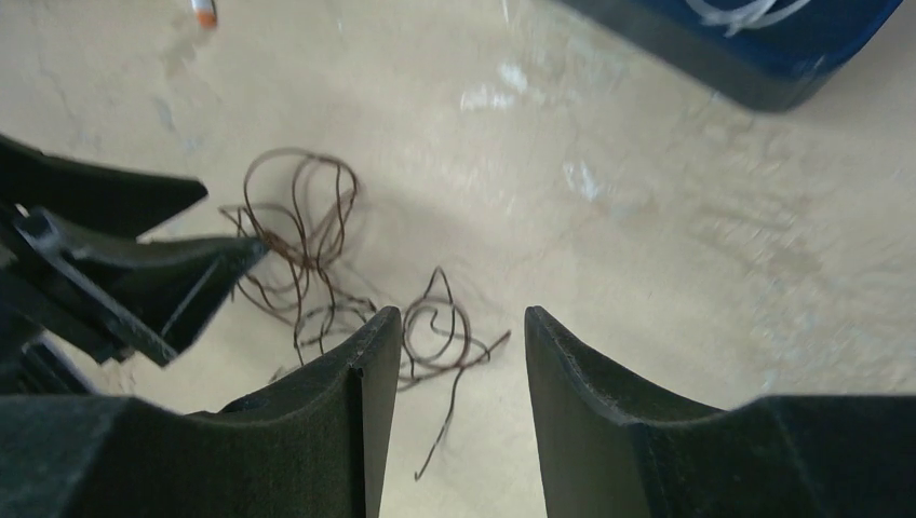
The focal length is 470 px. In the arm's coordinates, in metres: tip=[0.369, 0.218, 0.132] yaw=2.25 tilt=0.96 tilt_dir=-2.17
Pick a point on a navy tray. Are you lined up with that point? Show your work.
Navy tray: pixel (768, 65)
Spot straight below the gripper: (547, 294)
Gap right in the image ≈ 0.096 m
Gap up in the image ≈ 0.088 m
Image right, in the arm's axes = (cos(yaw), sin(yaw)) = (cos(2.25), sin(2.25)) = (-0.628, 0.778)
Image up, in the arm's axes = (-sin(yaw), cos(yaw)) = (-0.778, -0.628)
Move = gap right × image right + gap up × image up = 0.096 × (-0.628, 0.778) + 0.088 × (-0.778, -0.628) = (-0.129, 0.019) m
Target = tip + move = (0.369, 0.218) + (-0.129, 0.019) = (0.240, 0.237) m
Length of the move = √((-0.129)² + 0.019²) = 0.130 m
Lined up (within 0.02 m)? 0.130 ≥ 0.02, so no
